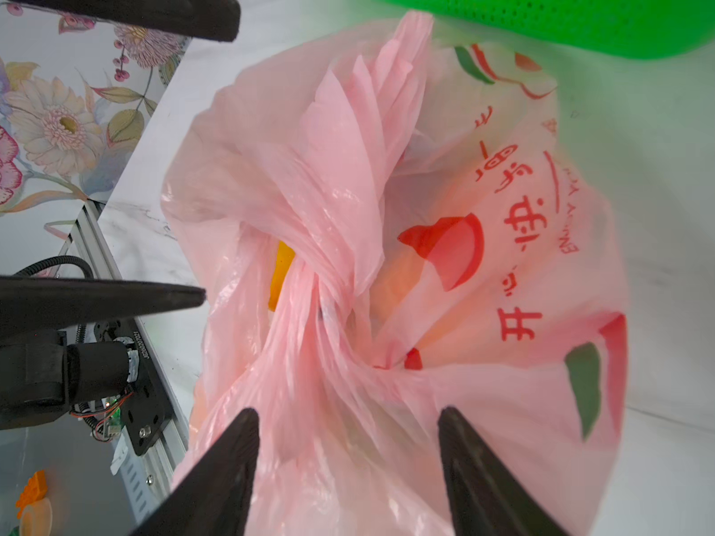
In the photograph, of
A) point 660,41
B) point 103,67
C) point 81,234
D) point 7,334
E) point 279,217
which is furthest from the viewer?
point 81,234

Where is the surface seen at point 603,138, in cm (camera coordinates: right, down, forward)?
(15.6, -7.8, 19.4)

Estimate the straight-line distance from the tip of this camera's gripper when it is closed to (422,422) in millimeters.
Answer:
26

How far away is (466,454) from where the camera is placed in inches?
3.03

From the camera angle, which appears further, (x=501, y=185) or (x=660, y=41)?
(x=660, y=41)

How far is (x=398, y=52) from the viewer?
0.410ft

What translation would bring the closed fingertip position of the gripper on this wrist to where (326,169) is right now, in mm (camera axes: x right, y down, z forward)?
(-6, -79, 10)

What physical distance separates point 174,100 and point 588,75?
489 mm

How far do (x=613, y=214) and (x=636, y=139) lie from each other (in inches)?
1.79

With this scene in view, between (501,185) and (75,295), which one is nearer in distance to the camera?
(75,295)

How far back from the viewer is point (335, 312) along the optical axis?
0.353 ft

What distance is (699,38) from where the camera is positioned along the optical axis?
0.541ft

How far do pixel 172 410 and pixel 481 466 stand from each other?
14.80 inches

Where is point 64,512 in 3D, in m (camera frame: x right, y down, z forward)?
(-0.403, 0.315, 0.410)

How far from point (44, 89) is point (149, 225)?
235 mm

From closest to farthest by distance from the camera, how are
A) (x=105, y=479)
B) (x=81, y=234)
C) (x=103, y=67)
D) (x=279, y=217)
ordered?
(x=279, y=217), (x=105, y=479), (x=103, y=67), (x=81, y=234)

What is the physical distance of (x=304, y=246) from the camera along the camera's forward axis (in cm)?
10.6

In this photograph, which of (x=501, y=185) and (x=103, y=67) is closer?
(x=501, y=185)

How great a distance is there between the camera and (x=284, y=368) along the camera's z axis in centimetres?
11.0

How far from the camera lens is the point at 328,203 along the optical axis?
107 mm

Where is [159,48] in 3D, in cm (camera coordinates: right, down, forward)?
(-31.8, -33.1, 45.2)

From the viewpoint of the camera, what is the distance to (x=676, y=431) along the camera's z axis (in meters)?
0.169

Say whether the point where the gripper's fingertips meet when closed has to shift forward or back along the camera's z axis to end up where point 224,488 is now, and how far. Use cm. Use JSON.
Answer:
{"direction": "back", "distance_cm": 2.6}

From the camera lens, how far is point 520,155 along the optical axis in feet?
0.447

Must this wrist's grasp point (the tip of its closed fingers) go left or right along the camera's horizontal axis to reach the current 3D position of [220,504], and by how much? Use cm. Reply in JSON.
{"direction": "left", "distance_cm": 2.6}

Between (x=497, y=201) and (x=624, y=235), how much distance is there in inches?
4.43

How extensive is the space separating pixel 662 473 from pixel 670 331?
69 mm
